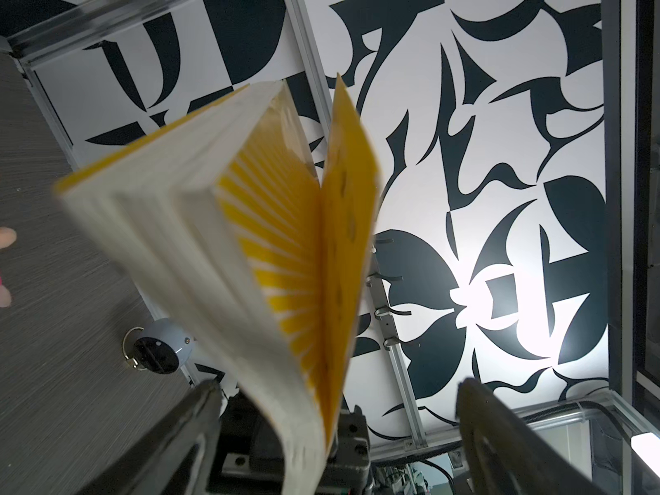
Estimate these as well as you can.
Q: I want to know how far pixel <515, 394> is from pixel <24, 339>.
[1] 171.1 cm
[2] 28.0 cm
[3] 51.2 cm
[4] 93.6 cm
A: 4
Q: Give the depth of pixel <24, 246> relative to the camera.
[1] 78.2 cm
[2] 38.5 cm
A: 2
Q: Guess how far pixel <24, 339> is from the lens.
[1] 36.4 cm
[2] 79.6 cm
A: 1
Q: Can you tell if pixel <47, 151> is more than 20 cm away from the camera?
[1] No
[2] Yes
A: 2
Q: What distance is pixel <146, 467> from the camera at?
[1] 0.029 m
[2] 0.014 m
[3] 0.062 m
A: 3
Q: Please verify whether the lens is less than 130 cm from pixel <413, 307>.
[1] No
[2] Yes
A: 2
